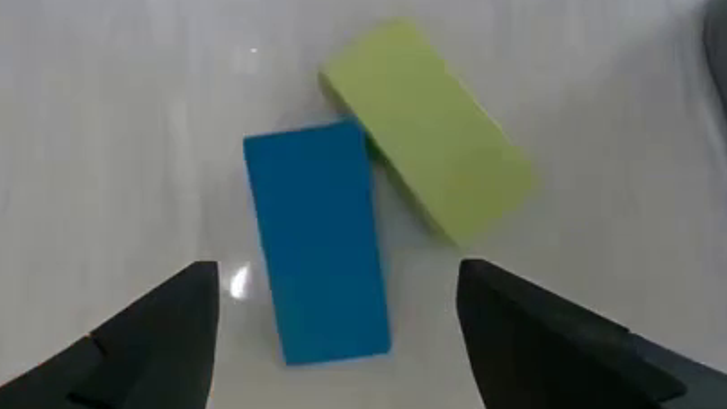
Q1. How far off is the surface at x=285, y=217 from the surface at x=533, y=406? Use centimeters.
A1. Approximately 7.7 cm.

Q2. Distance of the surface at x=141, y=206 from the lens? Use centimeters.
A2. Somewhere near 16.7 cm.

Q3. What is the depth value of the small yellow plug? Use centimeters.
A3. I can't answer that: there isn't a small yellow plug in the photo.

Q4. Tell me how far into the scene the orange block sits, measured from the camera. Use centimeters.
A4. I can't tell, because I don't see any orange block.

